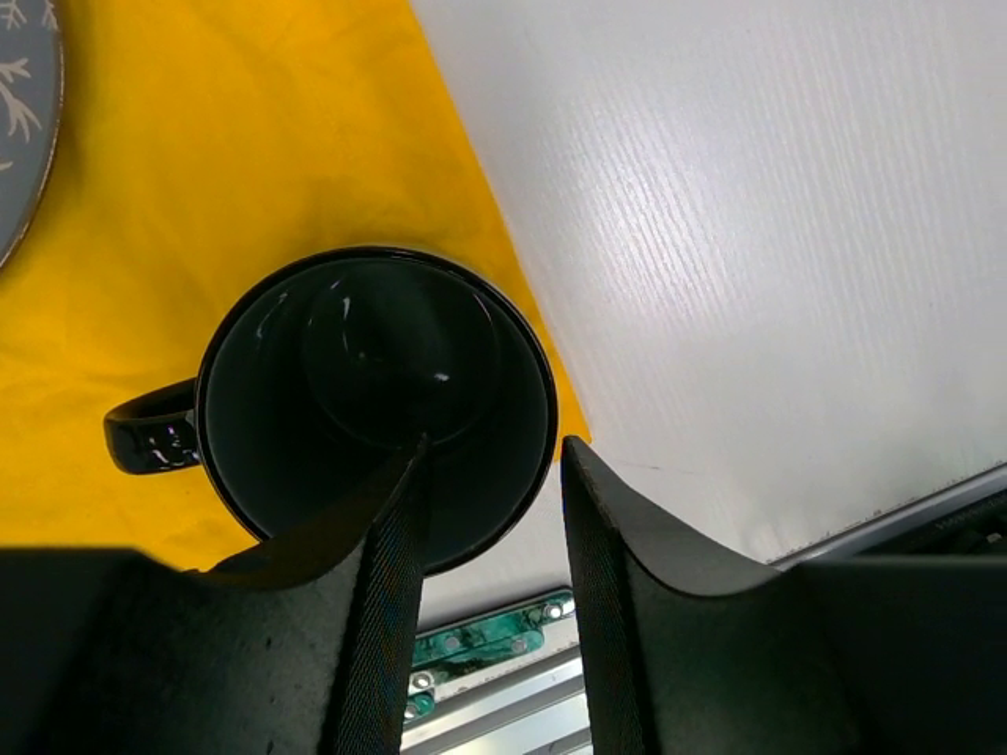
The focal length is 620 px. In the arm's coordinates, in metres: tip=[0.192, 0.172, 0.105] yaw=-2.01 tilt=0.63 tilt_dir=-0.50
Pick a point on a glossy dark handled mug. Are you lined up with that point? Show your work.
Glossy dark handled mug: at (362, 349)
Where the gripper would land if it went straight down: (489, 382)
Error right in the image: about -0.043 m
Error up in the image: about 0.012 m
Image right, in the arm's axes = (cos(yaw), sin(yaw)) = (cos(-2.01), sin(-2.01)) = (-0.425, -0.905)
Image up, in the arm's axes = (-sin(yaw), cos(yaw)) = (0.905, -0.425)
Move = error right * image right + error up * image up = -0.043 * (-0.425, -0.905) + 0.012 * (0.905, -0.425) = (0.029, 0.034) m
Goal = tip + move = (0.192, 0.172) + (0.029, 0.034) = (0.221, 0.206) m
Distance to move = sqrt(0.029^2 + 0.034^2) = 0.045 m
Lined up (within 0.02 m)? 0.045 >= 0.02, so no
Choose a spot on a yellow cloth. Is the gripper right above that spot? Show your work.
Yellow cloth: at (243, 137)
Where the gripper would land if it went straight down: (489, 382)
Error right in the image: about -0.084 m
Error up in the image: about 0.082 m
Image right, in the arm's axes = (cos(yaw), sin(yaw)) = (cos(-2.01), sin(-2.01)) = (-0.425, -0.905)
Image up, in the arm's axes = (-sin(yaw), cos(yaw)) = (0.905, -0.425)
Move = error right * image right + error up * image up = -0.084 * (-0.425, -0.905) + 0.082 * (0.905, -0.425) = (0.110, 0.041) m
Goal = tip + move = (0.192, 0.172) + (0.110, 0.041) = (0.302, 0.213) m
Distance to move = sqrt(0.110^2 + 0.041^2) = 0.117 m
Lined up (within 0.02 m)? 0.117 >= 0.02, so no
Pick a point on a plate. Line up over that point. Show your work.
Plate: at (29, 27)
Where the gripper would land if it went straight down: (489, 382)
Error right in the image: about -0.140 m
Error up in the image: about 0.111 m
Image right, in the arm's axes = (cos(yaw), sin(yaw)) = (cos(-2.01), sin(-2.01)) = (-0.425, -0.905)
Image up, in the arm's axes = (-sin(yaw), cos(yaw)) = (0.905, -0.425)
Move = error right * image right + error up * image up = -0.140 * (-0.425, -0.905) + 0.111 * (0.905, -0.425) = (0.160, 0.080) m
Goal = tip + move = (0.192, 0.172) + (0.160, 0.080) = (0.352, 0.252) m
Distance to move = sqrt(0.160^2 + 0.080^2) = 0.179 m
Lined up before the move (within 0.02 m)? 0.179 >= 0.02, so no
